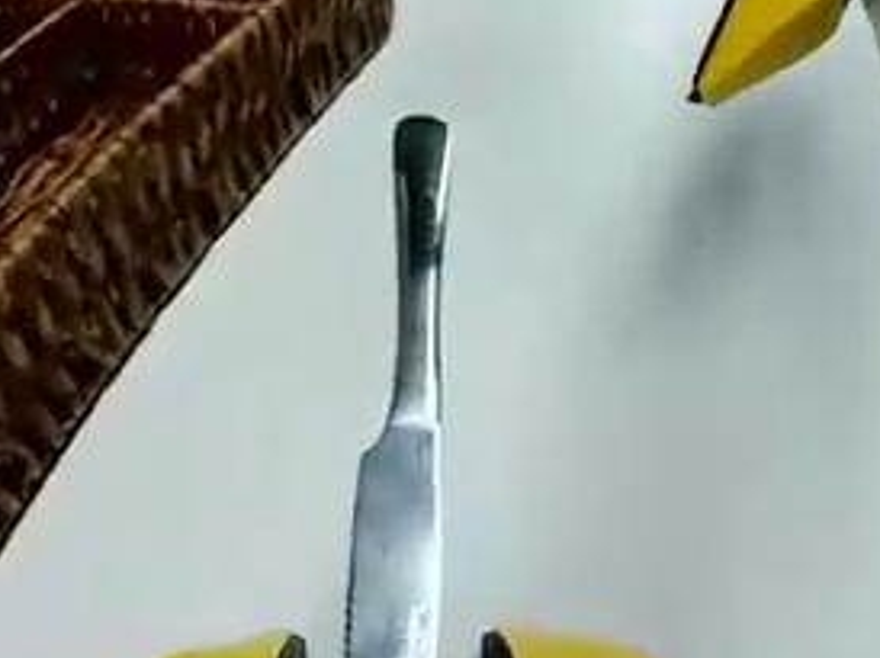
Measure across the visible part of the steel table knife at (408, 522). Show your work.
Actual size ≈ 1.9 cm
Opposite edges: (353, 520), (440, 524)
Size in pixels = √((440 − 353)² + (524 − 520)²) = 87 px
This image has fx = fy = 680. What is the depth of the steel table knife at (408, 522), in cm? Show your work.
Depth = focal length × actual size ÷ size in pixels = 680 × 1.9 ÷ 87 = 14.9 cm
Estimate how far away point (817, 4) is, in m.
0.116
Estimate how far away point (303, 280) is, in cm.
18.9
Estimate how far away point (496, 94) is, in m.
0.239
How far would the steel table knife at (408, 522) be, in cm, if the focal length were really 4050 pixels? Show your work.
Depth = focal length × actual size ÷ size in pixels = 4050 × 1.9 ÷ 87 = 88.4 cm
